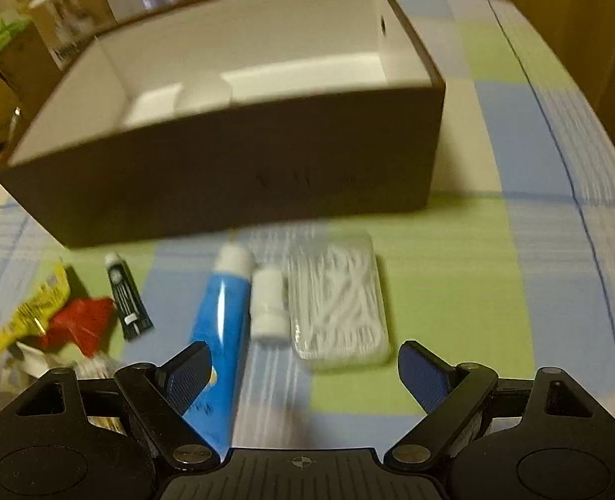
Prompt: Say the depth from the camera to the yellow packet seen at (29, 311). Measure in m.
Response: ~0.252 metres

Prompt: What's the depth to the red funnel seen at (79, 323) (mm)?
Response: ~244 millimetres

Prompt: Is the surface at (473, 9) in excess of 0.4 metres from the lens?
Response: yes

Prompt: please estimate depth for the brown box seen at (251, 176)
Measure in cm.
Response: ~24.8 centimetres

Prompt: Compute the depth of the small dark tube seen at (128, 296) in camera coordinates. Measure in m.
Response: ~0.271 metres

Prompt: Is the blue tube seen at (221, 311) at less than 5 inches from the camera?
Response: no

